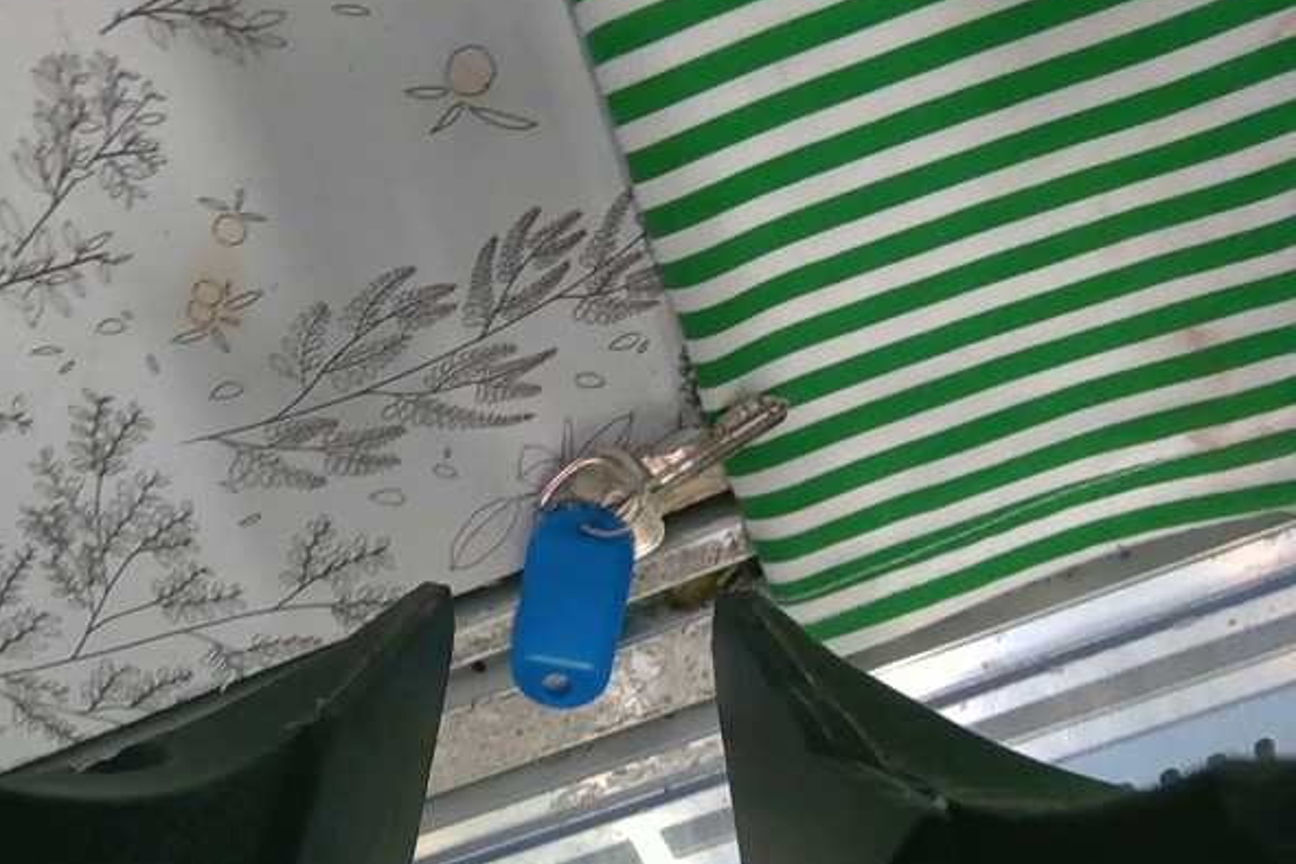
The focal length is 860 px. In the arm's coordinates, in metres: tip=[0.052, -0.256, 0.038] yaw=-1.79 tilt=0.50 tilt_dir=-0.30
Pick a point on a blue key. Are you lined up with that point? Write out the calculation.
Blue key: pixel (577, 575)
Where the gripper would land: (574, 552)
Offset right in the image: about 0.001 m
Offset up in the image: about -0.005 m
Image right, in the arm's axes = (cos(yaw), sin(yaw)) = (cos(-1.79), sin(-1.79)) = (-0.217, -0.976)
Image up, in the arm's axes = (-sin(yaw), cos(yaw)) = (0.976, -0.217)
Move = offset right * image right + offset up * image up = 0.001 * (-0.217, -0.976) + (-0.005) * (0.976, -0.217) = (-0.005, 0.000) m
Goal = tip + move = (0.052, -0.256) + (-0.005, 0.000) = (0.047, -0.256) m
Length of the move = sqrt((-0.005)^2 + 0.000^2) = 0.005 m
Lined up (within 0.02 m)? 0.005 < 0.02, so yes
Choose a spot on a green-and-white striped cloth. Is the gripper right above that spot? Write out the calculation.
Green-and-white striped cloth: pixel (972, 209)
Where the gripper would land: (574, 552)
Offset right in the image: about 0.070 m
Offset up in the image: about 0.066 m
Image right, in the arm's axes = (cos(yaw), sin(yaw)) = (cos(-1.79), sin(-1.79)) = (-0.217, -0.976)
Image up, in the arm's axes = (-sin(yaw), cos(yaw)) = (0.976, -0.217)
Move = offset right * image right + offset up * image up = 0.070 * (-0.217, -0.976) + 0.066 * (0.976, -0.217) = (0.049, -0.083) m
Goal = tip + move = (0.052, -0.256) + (0.049, -0.083) = (0.101, -0.339) m
Length of the move = sqrt(0.049^2 + (-0.083)^2) = 0.096 m
Lined up (within 0.02 m)? 0.096 >= 0.02, so no
